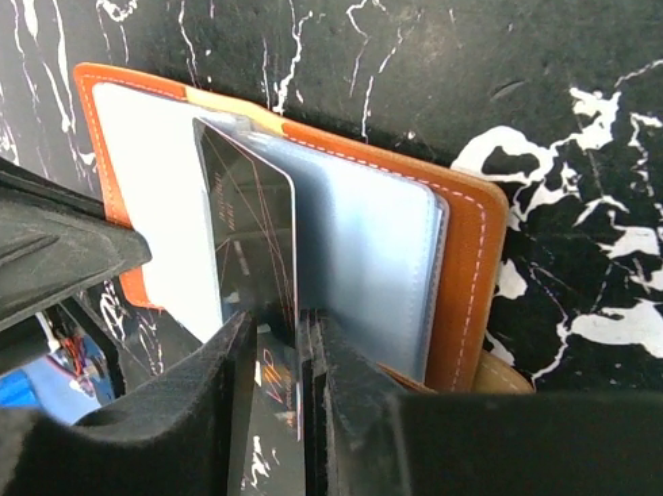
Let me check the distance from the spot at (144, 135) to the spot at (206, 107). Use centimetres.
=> 3 centimeters
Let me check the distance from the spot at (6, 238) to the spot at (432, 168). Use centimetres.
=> 17 centimeters
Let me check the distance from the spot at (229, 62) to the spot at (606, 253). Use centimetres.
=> 10 centimeters
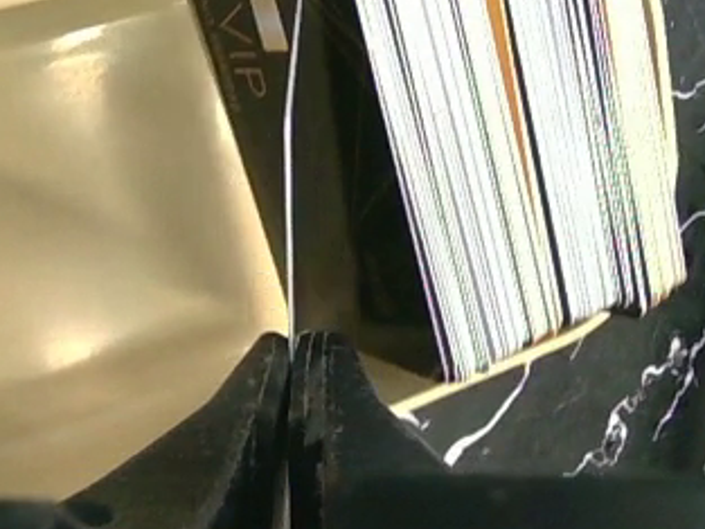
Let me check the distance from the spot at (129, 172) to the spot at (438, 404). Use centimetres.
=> 11 centimeters
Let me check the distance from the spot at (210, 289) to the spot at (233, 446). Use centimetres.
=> 12 centimeters
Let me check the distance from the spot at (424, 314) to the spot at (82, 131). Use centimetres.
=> 8 centimeters
